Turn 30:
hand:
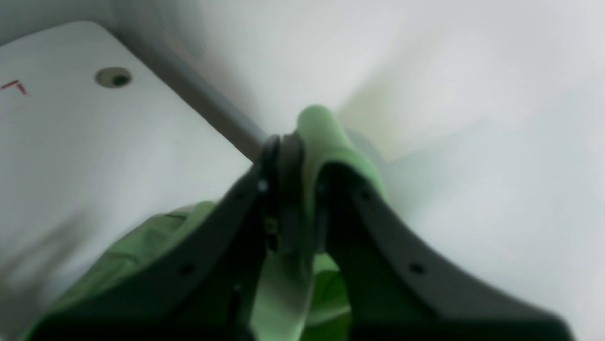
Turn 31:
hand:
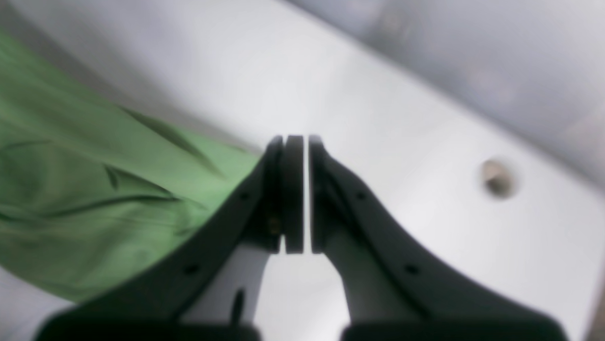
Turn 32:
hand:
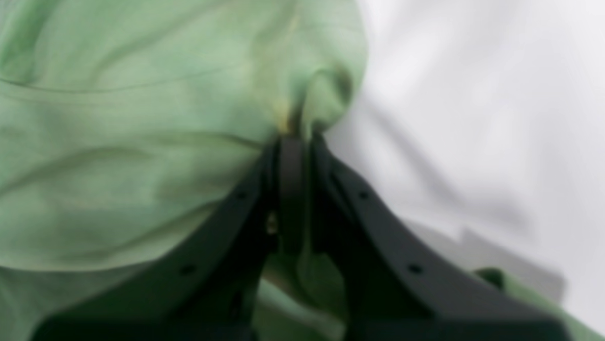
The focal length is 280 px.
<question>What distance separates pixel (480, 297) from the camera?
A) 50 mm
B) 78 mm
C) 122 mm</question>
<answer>A) 50 mm</answer>
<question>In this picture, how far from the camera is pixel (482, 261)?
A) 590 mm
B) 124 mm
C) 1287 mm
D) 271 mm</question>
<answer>B) 124 mm</answer>
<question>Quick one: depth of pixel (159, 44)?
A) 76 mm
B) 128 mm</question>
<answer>B) 128 mm</answer>
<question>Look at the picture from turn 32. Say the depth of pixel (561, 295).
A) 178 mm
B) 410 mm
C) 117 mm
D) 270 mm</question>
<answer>C) 117 mm</answer>
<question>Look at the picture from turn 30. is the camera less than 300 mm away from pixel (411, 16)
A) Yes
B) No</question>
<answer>B) No</answer>
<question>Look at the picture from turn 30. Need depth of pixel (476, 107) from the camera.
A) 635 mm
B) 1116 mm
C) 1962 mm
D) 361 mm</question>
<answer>D) 361 mm</answer>
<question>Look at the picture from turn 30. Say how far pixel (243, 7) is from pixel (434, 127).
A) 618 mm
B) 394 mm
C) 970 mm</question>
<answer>B) 394 mm</answer>
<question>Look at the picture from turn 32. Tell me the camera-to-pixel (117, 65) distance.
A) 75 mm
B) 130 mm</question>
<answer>B) 130 mm</answer>
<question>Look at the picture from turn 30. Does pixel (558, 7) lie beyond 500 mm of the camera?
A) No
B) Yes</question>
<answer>A) No</answer>
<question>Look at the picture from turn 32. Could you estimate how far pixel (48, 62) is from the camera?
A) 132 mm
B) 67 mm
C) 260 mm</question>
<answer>A) 132 mm</answer>
